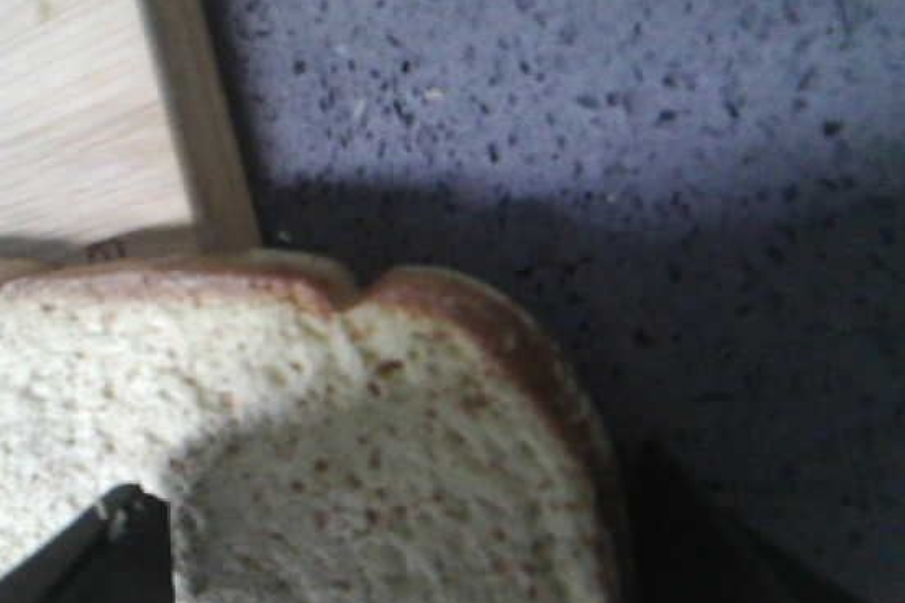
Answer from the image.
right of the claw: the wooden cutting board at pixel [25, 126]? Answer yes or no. No
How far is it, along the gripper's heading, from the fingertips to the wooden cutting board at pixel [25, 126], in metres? 0.061 metres
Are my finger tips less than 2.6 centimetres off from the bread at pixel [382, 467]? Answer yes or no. Yes
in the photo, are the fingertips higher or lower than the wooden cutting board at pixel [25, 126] Lower
